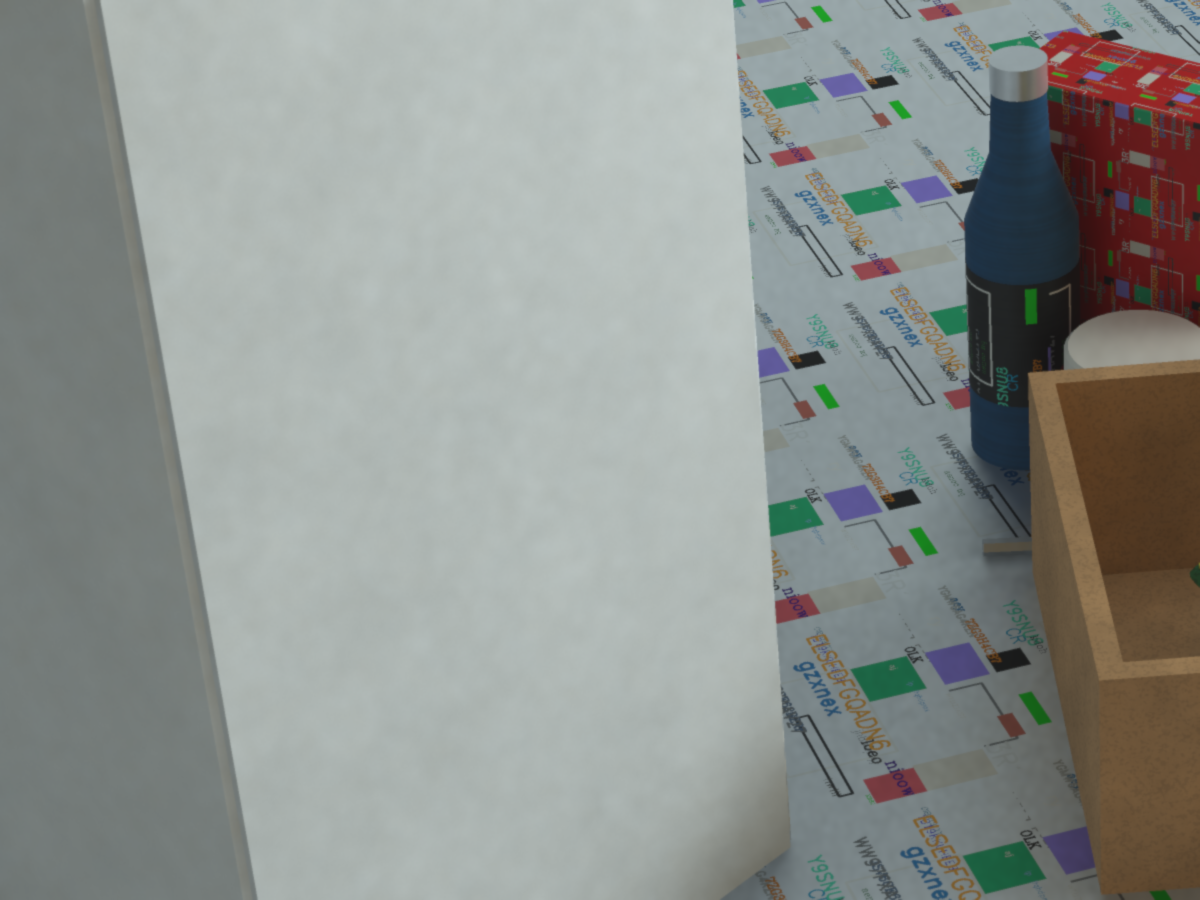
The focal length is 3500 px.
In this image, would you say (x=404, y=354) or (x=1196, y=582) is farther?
(x=1196, y=582)

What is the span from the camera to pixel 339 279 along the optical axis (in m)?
1.29

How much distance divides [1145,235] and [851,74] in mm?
507

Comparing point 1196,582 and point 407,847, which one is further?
point 1196,582

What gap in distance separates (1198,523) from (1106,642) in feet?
0.82

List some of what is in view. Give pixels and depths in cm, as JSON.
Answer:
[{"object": "bottle", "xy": [1017, 260], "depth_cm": 181.5}]

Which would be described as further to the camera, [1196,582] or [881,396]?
[881,396]

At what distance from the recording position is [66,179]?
1225mm

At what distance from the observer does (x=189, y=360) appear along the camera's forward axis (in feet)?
4.10

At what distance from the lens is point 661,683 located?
4.973ft

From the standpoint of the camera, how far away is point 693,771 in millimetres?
1554

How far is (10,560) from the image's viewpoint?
1.39 m

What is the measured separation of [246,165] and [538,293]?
0.568 ft

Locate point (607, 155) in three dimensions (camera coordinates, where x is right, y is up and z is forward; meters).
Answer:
(0.003, 0.116, 1.376)

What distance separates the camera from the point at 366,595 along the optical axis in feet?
4.46

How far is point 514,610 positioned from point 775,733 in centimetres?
20.9

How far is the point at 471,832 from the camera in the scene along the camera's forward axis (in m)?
1.46

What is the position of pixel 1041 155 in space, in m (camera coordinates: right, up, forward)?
(0.227, 0.152, 1.801)
